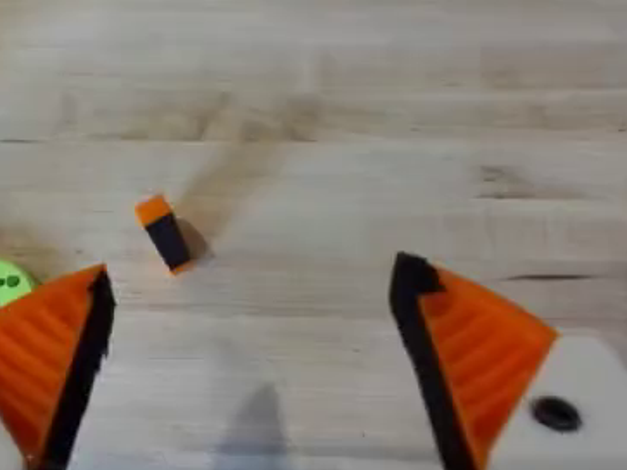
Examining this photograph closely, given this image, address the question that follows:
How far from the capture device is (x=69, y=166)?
481 mm

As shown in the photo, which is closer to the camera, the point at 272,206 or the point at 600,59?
the point at 272,206

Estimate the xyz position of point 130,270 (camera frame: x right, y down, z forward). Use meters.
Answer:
(-0.133, 0.026, 0.447)

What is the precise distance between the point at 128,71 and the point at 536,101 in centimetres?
32.5

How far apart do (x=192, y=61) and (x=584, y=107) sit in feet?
1.010

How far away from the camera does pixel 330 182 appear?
47.7 cm

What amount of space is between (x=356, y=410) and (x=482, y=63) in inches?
11.48

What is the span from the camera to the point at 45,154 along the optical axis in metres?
0.485

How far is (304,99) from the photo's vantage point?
0.507 m

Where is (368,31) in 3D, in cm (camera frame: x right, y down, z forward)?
(4.4, -16.8, 53.3)

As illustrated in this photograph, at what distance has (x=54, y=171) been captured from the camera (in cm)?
47.9

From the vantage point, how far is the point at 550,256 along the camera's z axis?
45.6cm

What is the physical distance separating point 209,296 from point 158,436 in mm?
100

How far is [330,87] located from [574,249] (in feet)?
0.706

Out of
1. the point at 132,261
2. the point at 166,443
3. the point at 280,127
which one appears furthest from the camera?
the point at 280,127

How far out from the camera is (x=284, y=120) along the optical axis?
499 millimetres

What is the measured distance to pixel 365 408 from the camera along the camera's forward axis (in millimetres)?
412

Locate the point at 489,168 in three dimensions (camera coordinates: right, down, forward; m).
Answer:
(0.128, -0.049, 0.483)

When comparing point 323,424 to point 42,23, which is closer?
point 323,424

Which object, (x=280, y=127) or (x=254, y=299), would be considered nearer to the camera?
(x=254, y=299)

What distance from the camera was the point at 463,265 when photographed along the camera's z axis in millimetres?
453

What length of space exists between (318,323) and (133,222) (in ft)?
0.516

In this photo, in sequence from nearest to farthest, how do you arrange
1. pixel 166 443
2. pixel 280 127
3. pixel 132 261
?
pixel 166 443 → pixel 132 261 → pixel 280 127
